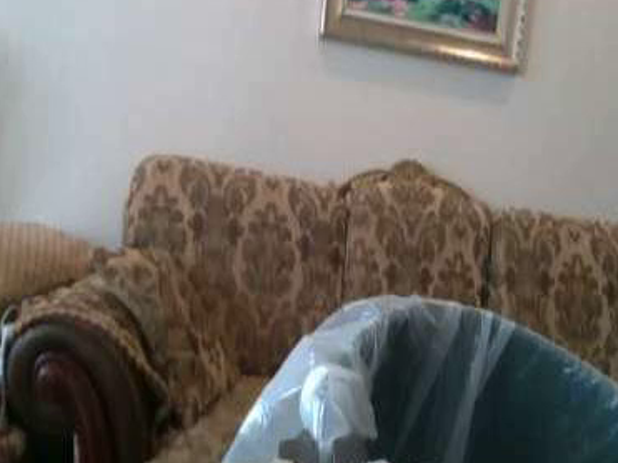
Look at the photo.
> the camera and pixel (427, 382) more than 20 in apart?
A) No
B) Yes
A
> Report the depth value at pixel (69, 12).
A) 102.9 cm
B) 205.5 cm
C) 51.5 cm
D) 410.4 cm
B
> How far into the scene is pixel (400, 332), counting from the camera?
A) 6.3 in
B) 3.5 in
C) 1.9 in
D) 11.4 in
D
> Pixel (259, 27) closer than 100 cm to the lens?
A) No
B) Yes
A
